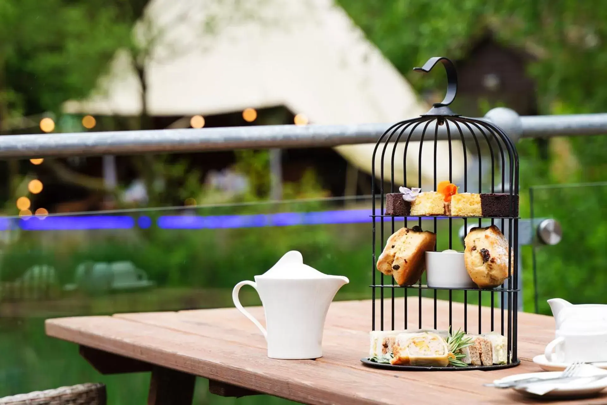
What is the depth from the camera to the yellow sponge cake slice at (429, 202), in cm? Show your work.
Edge pixels: (411, 203), (445, 203)
Actual size parallel to the image plane: about 4.0 cm
Size in the image = 445 - 411 = 34 px
Focal length: about 1970 px
Distance = focal length * actual size / size in the image = 1970 * 4.0 / 34 = 231.8 cm
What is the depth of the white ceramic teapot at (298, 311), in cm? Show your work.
Edge pixels: (238, 282), (348, 282)
Actual size parallel to the image plane: about 13.2 cm
Size in the image = 348 - 238 = 110 px
Distance = focal length * actual size / size in the image = 1970 * 13.2 / 110 = 236.4 cm
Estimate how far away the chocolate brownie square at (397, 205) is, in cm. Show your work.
Edge pixels: (385, 204), (410, 204)
Actual size parallel to the image plane: about 3.1 cm
Size in the image = 410 - 385 = 25 px
Distance = focal length * actual size / size in the image = 1970 * 3.1 / 25 = 244.3 cm
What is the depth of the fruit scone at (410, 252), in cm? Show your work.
Edge pixels: (425, 231), (399, 286)
Actual size parallel to the image plane: about 7.3 cm
Size in the image = sqrt((425 - 399)^2 + (286 - 231)^2) = 61 px
Distance = focal length * actual size / size in the image = 1970 * 7.3 / 61 = 235.8 cm
